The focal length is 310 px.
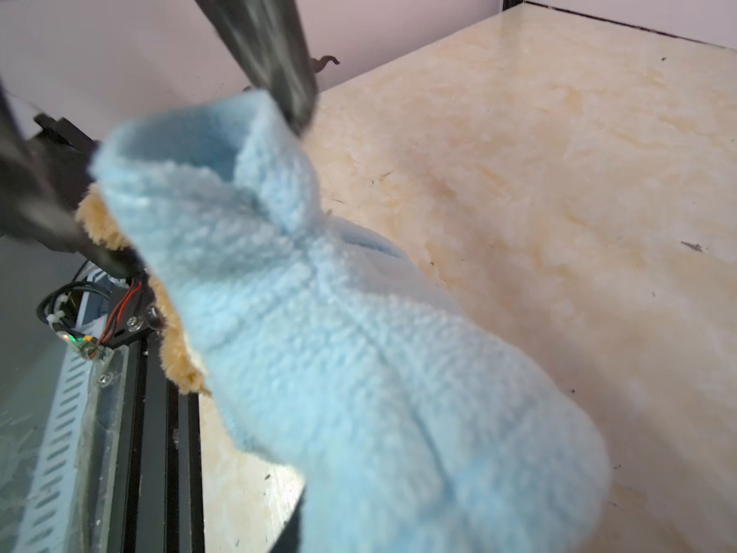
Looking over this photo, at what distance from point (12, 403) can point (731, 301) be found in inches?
23.72

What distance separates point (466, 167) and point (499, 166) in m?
0.036

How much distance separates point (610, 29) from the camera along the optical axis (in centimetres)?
46.0

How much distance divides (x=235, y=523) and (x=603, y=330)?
282 millimetres

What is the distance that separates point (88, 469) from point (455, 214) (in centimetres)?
37.1

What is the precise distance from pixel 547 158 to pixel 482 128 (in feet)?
0.312

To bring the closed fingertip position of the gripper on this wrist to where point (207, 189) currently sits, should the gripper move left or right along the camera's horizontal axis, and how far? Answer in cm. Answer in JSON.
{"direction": "left", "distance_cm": 2.5}

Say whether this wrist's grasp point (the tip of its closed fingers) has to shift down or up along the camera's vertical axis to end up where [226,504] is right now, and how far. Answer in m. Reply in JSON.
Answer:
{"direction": "down", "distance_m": 0.097}

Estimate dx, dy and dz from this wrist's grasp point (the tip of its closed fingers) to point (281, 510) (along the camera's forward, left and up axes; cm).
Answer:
(11.2, 5.7, -9.5)

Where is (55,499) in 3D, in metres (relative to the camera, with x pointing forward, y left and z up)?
(0.243, 0.232, -0.155)

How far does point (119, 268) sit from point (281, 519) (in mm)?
286

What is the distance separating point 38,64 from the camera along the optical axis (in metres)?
0.456

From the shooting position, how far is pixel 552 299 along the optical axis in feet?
0.800

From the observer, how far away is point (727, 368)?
193 mm

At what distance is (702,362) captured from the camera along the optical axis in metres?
0.198

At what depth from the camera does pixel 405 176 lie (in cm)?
36.9

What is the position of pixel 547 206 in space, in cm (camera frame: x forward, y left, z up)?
(29.6, -17.6, 6.5)

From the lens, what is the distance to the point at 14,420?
292mm

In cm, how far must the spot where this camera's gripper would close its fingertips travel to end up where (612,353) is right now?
20.4

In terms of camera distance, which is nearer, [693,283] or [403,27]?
[693,283]

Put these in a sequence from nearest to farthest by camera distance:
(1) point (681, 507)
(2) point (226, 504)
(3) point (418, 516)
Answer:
(3) point (418, 516) < (1) point (681, 507) < (2) point (226, 504)

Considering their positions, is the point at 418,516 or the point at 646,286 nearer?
the point at 418,516

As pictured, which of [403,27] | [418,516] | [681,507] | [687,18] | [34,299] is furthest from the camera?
[403,27]

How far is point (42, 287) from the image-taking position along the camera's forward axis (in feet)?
1.304

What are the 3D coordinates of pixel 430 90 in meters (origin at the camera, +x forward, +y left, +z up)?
(0.473, -0.098, 0.274)

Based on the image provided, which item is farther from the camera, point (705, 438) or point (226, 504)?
point (226, 504)

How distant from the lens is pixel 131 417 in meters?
0.269
